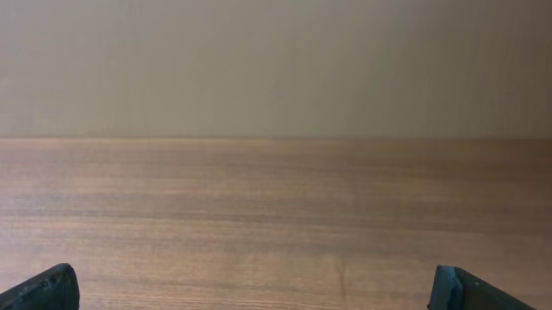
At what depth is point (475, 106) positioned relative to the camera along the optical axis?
610 millimetres

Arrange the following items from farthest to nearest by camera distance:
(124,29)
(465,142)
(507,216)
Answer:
(465,142), (124,29), (507,216)

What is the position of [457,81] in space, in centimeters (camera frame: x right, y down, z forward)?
(28.5, -11.6, 59.2)

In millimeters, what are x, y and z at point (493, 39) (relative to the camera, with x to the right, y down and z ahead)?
(324, -173, 561)

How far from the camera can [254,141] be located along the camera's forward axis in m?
0.623

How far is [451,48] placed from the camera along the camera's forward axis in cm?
56.8

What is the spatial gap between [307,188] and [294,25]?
0.247m

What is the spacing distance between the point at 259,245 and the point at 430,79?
15.43 inches

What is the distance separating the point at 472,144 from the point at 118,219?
54.2 centimetres

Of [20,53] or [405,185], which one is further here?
[20,53]

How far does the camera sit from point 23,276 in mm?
347

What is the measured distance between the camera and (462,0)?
1.762 ft

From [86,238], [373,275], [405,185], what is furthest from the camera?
[405,185]

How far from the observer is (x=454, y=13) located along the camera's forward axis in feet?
1.786

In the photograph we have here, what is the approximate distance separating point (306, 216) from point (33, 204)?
34.2 cm

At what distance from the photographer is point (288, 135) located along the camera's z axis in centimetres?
64.0

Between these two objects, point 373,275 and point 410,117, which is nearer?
point 373,275

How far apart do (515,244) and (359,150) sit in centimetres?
25.3

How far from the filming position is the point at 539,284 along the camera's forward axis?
1.134 feet

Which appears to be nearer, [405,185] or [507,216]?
[507,216]

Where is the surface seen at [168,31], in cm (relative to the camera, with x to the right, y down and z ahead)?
(-16.5, -19.1, 56.2)

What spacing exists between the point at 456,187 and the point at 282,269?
0.275 metres

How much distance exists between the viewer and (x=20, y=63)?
0.587 meters
